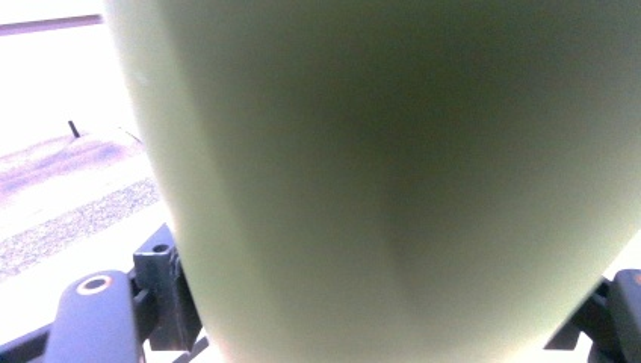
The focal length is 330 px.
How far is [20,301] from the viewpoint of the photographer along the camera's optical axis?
294mm

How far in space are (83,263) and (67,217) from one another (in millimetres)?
1304

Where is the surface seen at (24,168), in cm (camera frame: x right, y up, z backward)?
(-147.2, 6.6, -162.0)

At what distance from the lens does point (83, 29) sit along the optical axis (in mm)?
1250

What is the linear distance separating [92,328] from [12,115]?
1650 mm

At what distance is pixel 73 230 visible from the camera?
128.2cm

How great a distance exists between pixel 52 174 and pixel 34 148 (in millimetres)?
338

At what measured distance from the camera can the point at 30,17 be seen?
1.07 meters

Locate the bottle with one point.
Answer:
[378,182]

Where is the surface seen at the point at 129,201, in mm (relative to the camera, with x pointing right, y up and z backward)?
(-837, -88, -1428)

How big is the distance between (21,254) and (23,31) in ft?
2.54

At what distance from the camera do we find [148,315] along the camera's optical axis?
68 mm

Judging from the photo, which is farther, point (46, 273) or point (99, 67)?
point (99, 67)

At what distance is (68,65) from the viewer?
1265 mm

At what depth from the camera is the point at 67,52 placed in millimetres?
1227

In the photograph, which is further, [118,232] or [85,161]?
[85,161]

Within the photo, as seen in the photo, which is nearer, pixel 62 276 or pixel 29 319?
pixel 29 319

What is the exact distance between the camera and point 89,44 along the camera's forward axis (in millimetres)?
1294
